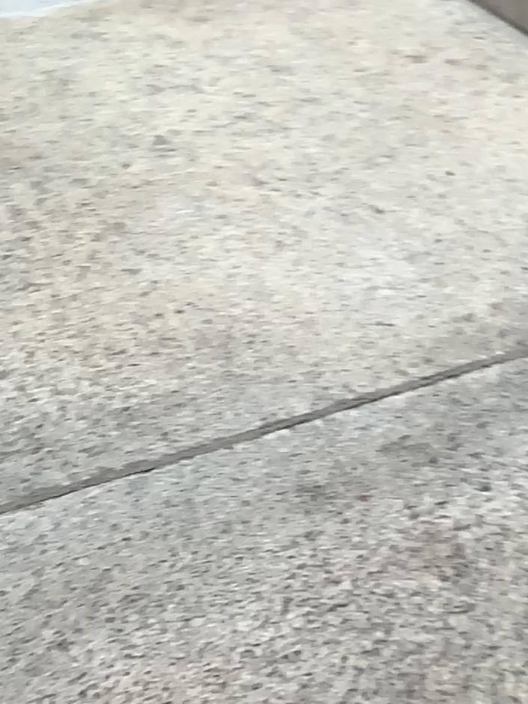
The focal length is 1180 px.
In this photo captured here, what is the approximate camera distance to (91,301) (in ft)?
8.60

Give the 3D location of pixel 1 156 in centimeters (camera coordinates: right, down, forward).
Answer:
(-68, -51, 325)

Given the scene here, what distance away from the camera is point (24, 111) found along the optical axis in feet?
11.5

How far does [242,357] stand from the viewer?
2.41 meters

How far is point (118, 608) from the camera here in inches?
73.1

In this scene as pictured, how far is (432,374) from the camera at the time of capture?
2.32m

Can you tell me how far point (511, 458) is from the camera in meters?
2.10

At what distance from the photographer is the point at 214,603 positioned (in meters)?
1.85

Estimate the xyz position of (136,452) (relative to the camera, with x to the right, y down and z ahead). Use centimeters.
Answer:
(-23, 18, 218)

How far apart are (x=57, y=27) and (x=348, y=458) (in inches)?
96.8

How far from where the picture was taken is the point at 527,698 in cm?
166

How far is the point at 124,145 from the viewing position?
327cm

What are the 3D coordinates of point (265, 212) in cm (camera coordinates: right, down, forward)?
(0, -33, 291)
